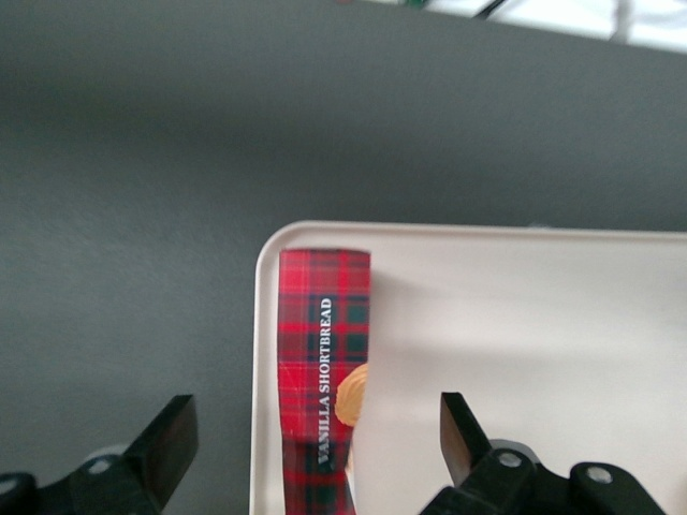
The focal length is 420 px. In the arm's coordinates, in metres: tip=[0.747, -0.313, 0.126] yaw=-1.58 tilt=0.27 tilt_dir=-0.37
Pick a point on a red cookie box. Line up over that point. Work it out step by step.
Red cookie box: pixel (324, 365)
Where the gripper would land: (315, 390)
Offset right in the picture ≈ 0.004 m
Offset up in the picture ≈ 0.011 m
Picture right, in the arm's axes = (cos(yaw), sin(yaw)) = (cos(-1.58), sin(-1.58)) = (-0.009, -1.000)
Picture up, in the arm's axes = (-sin(yaw), cos(yaw)) = (1.000, -0.009)
Move = offset right · picture right + offset up · picture up = 0.004 · (-0.009, -1.000) + 0.011 · (1.000, -0.009) = (0.011, -0.004) m
Target = tip + move = (0.747, -0.313) + (0.011, -0.004) = (0.758, -0.317) m
Length of the move = √(0.011² + (-0.004)²) = 0.012 m
Lined up before moving (within 0.02 m)? 0.012 < 0.02, so yes
